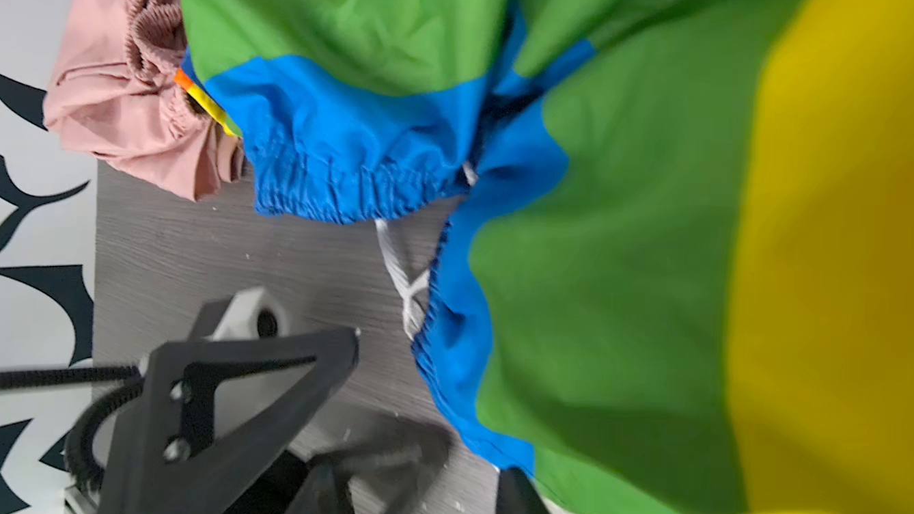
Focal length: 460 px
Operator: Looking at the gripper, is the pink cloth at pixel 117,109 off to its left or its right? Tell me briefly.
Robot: I'm going with left.
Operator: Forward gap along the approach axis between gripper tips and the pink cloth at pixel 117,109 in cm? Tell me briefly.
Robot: I'd say 31.9 cm.
